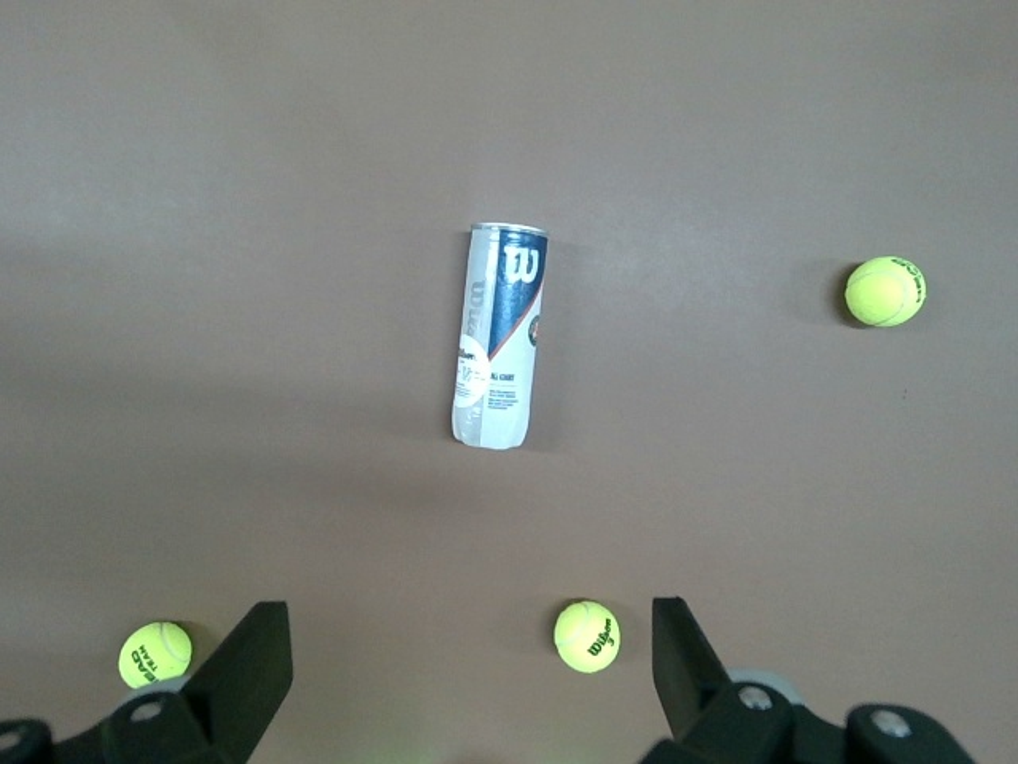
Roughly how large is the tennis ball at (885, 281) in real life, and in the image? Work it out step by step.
True size ≈ 6.5 cm
Opposite edges: (885, 257), (885, 325)
Apparent size = 325 - 257 = 68 px
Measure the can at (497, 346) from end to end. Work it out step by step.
True size ≈ 20.7 cm
Opposite edges: (487, 448), (510, 224)
Apparent size = √((510 - 487)² + (448 - 224)²) = 225 px
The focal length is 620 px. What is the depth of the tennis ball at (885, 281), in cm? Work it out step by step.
Distance = focal length · true size / apparent size = 620 · 6.5 / 68 = 59.3 cm
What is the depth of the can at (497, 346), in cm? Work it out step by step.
Distance = focal length · true size / apparent size = 620 · 20.7 / 225 = 57.0 cm
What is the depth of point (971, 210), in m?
0.608
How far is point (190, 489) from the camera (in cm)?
66.7
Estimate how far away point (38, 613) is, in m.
0.689
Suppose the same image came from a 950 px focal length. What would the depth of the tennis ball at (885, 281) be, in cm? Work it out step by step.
Distance = focal length · true size / apparent size = 950 · 6.5 / 68 = 90.8 cm
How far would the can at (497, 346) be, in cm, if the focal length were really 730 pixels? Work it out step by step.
Distance = focal length · true size / apparent size = 730 · 20.7 / 225 = 67.2 cm
